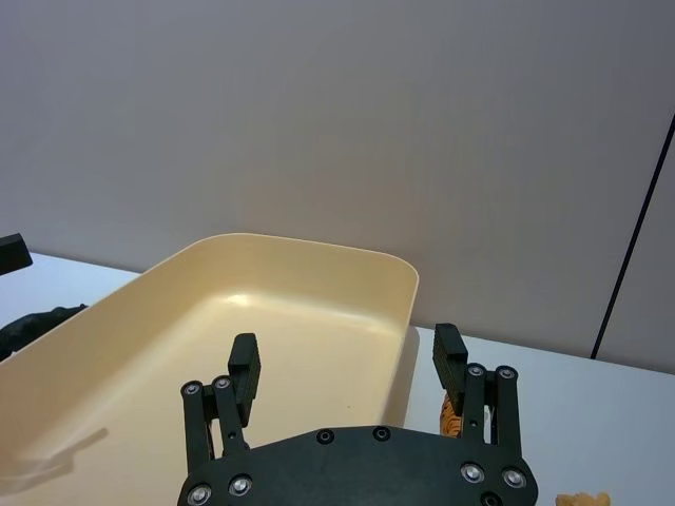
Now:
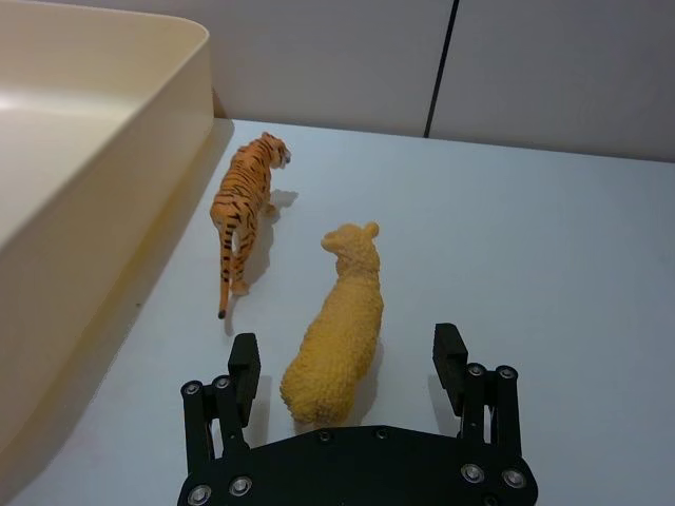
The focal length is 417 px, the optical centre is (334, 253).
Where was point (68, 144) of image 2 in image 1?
[292, 343]
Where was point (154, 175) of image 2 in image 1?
[386, 400]
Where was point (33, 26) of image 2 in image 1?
[280, 253]
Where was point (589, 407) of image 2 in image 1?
out of view
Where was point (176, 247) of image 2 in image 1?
hidden
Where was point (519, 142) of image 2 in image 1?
out of view
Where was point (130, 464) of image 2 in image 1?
out of view
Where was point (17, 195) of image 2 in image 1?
[262, 389]
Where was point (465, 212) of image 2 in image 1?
[659, 457]
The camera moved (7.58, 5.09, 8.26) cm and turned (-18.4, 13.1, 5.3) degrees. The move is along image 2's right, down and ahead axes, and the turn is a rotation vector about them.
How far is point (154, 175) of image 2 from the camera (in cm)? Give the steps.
Match in image 1: (386, 400)
Lens distortion: small
Corrected for the turn = (386, 400) rotated by (18.4, -13.1, -5.3) degrees = (296, 259)
Disparity in x = 296 - 154 = 142 px
Pixels from centre = 296 - 334 = -38 px
Depth = (focal length · move right - pixels from centre · move ahead) / disparity = (417 · 7.58 - (-38) · 8.26) / 142 = (3160.86 - (-313.88)) / 142 = 3474.74 / 142 = 24.5 cm
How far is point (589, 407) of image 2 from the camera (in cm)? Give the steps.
Match in image 1: out of view, so can't triangulate
Depth ≈ 19.9 cm
